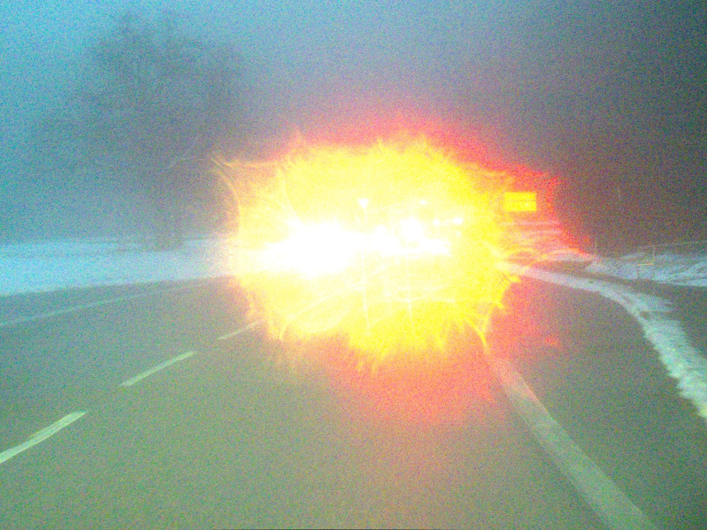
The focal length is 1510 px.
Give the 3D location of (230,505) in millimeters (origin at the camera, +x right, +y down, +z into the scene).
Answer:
(-667, 1297, 8221)

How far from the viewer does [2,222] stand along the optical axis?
111 feet

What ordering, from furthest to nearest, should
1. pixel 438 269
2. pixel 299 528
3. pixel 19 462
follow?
pixel 438 269 > pixel 19 462 > pixel 299 528

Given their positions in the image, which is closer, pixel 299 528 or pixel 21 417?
pixel 299 528

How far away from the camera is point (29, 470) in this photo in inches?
360

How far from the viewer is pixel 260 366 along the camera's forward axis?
16410 millimetres

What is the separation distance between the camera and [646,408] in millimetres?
13886

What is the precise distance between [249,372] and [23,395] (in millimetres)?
3103

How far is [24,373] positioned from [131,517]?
24.6ft

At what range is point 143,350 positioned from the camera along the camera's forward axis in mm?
18162

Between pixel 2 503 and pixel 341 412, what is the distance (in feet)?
16.3

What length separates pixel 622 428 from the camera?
485 inches

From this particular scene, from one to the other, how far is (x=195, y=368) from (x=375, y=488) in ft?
23.3

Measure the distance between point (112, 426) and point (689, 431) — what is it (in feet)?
14.9

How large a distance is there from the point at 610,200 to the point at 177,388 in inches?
2215

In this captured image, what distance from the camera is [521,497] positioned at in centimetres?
879

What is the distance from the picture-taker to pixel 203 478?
362 inches

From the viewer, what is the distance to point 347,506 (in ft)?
27.5

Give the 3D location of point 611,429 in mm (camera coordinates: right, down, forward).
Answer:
(2095, 1325, 12345)

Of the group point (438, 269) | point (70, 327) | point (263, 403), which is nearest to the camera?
point (263, 403)

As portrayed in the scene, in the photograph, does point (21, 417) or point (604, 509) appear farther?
point (21, 417)

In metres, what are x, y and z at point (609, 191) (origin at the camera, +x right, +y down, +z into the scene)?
(11.62, -3.34, 68.96)

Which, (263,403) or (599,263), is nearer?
(263,403)
